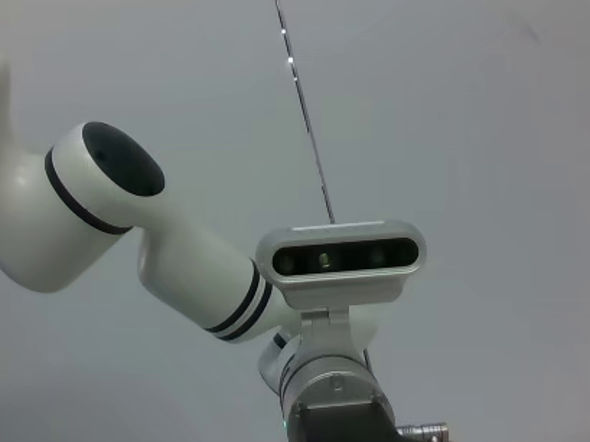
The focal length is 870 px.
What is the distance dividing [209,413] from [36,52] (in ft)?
1.30

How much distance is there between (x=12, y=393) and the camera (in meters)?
0.85

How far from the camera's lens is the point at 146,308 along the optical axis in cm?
86.4

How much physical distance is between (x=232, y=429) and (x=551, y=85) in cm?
47.3

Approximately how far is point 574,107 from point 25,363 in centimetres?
60.7

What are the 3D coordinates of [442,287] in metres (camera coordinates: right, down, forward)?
(0.148, 0.067, 0.887)

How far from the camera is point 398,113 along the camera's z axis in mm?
886

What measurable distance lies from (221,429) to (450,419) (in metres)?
0.23

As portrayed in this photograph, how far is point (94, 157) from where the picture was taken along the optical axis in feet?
1.53

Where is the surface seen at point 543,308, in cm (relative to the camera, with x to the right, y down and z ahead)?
(25.0, 8.9, 89.5)

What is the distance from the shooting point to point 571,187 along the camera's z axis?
35.45 inches

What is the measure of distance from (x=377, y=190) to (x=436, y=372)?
0.632 ft

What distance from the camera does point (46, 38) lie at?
0.86 metres

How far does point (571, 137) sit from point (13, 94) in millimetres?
560

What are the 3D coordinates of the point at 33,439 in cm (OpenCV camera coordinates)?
(-25.7, 21.6, 85.1)

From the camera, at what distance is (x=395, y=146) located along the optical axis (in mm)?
885

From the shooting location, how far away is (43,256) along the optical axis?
47.1 cm

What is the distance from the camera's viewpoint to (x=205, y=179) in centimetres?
86.9
